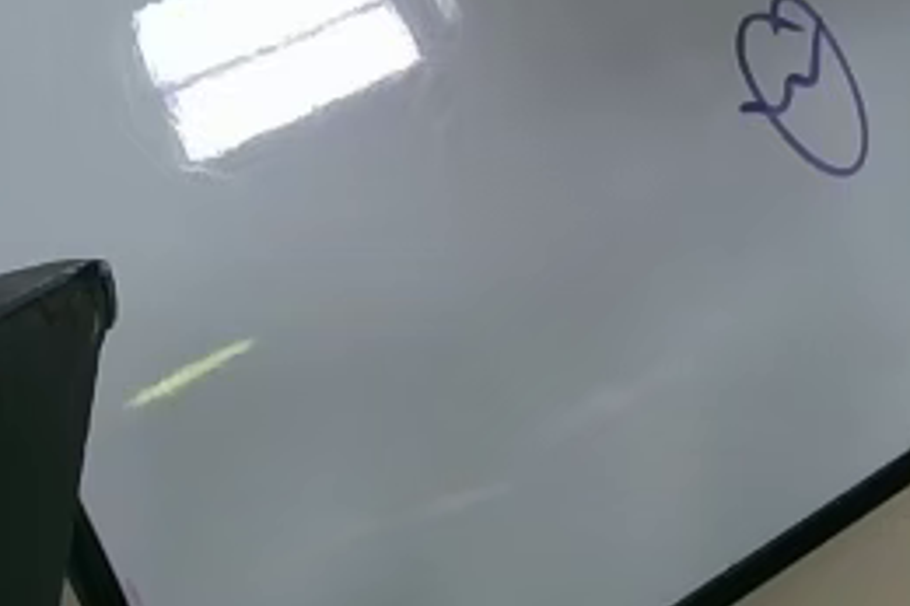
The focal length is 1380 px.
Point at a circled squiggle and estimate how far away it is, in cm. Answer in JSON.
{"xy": [806, 82], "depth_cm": 21.2}
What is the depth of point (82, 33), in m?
0.174
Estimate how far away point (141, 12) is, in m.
0.177
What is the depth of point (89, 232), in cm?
17.1
